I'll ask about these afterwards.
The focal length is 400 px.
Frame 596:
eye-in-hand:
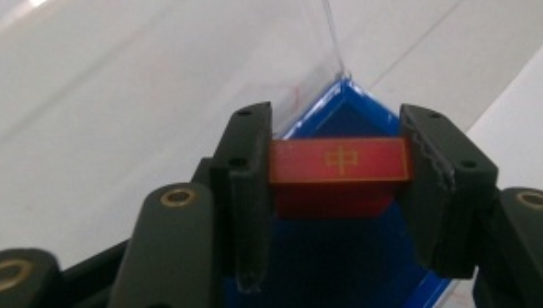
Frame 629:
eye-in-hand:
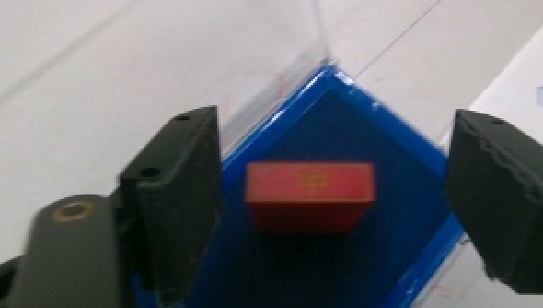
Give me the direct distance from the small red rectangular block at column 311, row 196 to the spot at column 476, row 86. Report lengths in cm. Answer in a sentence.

The distance is about 11.3 cm.

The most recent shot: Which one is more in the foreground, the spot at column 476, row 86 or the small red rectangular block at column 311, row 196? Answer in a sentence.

It's the small red rectangular block at column 311, row 196.

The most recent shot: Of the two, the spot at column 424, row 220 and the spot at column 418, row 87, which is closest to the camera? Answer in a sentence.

The spot at column 424, row 220 is in front.

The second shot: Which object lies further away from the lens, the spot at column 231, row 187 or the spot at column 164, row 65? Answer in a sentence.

The more distant is the spot at column 164, row 65.

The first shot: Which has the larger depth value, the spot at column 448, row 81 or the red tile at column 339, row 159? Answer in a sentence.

My answer is the spot at column 448, row 81.

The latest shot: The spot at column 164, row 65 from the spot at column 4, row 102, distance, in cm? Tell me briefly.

Somewhere around 6.7 cm.

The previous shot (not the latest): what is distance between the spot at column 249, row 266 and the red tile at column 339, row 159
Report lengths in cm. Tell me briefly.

Approximately 3.5 cm.

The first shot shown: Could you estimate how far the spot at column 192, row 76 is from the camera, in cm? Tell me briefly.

Around 19.1 cm.

